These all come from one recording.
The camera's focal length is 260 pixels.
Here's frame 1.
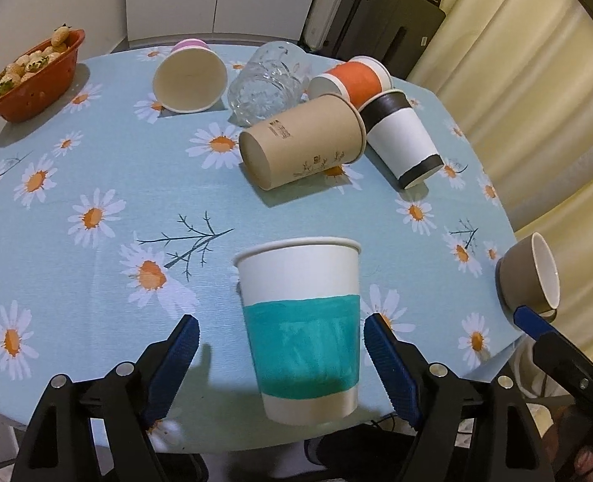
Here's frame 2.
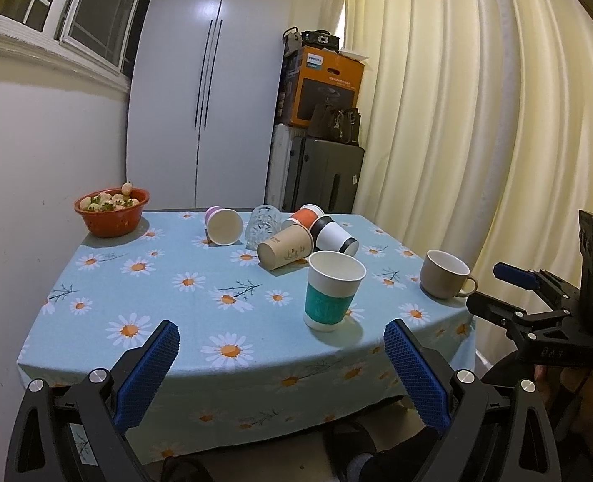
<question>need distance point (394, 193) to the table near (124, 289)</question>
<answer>Around 129.1 cm.</answer>
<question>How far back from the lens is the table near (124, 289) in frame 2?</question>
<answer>Estimated at 32.6 cm.</answer>
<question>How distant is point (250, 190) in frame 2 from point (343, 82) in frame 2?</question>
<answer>About 101.3 cm.</answer>
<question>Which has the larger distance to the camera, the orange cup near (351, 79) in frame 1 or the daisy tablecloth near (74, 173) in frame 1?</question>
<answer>The more distant is the orange cup.</answer>
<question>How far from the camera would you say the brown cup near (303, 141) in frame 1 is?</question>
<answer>17.8 cm from the camera.</answer>
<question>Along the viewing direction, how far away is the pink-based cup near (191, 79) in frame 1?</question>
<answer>Looks like 20.0 cm.</answer>
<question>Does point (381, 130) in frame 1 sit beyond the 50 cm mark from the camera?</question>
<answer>nope</answer>
